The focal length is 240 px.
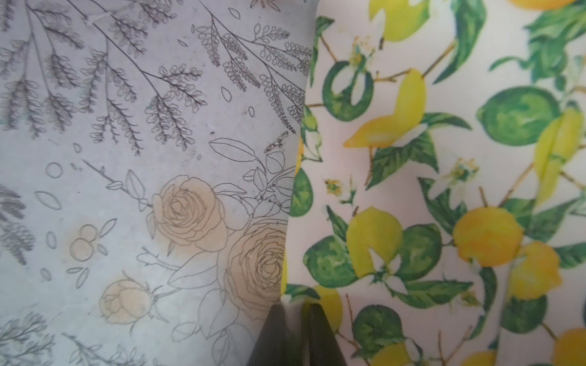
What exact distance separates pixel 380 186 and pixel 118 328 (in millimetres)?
118

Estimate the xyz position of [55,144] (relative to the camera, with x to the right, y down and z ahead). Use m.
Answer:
(-0.097, -0.015, 0.100)

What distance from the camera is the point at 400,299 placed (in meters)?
0.099

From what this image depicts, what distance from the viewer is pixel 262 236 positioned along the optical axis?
0.102 meters

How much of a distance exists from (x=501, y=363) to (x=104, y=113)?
193mm

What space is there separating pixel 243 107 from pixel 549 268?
5.68 inches

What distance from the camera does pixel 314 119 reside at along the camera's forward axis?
106 millimetres

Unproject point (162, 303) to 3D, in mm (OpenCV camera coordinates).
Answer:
(-52, 45, 96)

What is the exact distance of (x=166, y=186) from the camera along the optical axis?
10.1 cm

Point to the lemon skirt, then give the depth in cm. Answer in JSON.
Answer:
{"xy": [440, 197], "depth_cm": 10.0}

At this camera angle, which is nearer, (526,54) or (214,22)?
(526,54)

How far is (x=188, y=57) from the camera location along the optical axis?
0.108 meters

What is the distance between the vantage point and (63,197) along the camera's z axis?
0.321 feet

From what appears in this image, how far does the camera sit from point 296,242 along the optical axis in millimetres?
100

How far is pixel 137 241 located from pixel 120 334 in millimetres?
33

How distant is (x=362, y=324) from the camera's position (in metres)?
0.097
